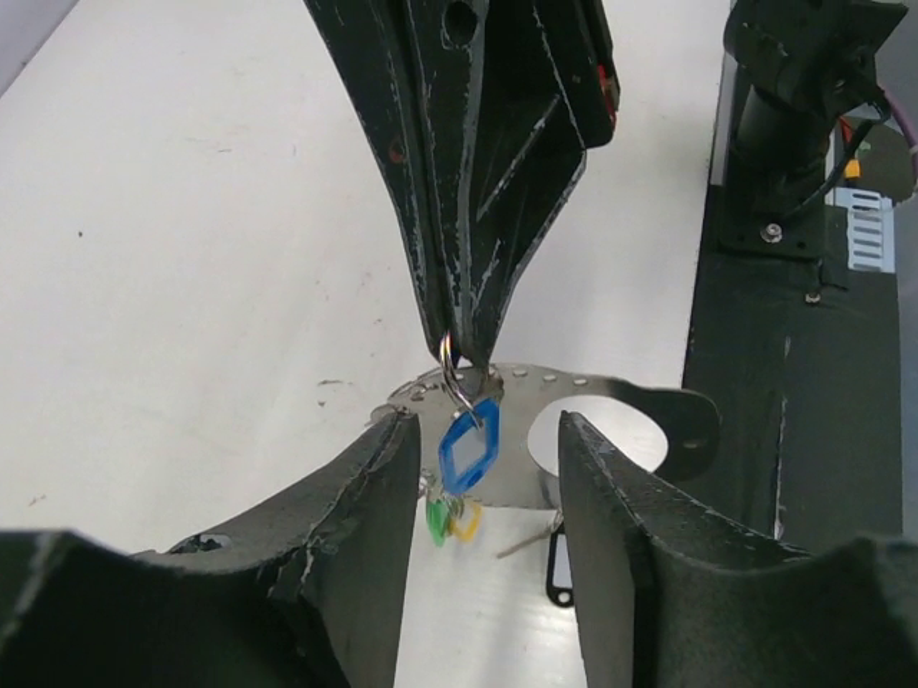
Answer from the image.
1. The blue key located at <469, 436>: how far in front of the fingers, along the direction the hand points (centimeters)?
The blue key located at <469, 436>: 1.9 centimeters.
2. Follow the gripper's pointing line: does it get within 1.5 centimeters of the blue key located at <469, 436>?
no
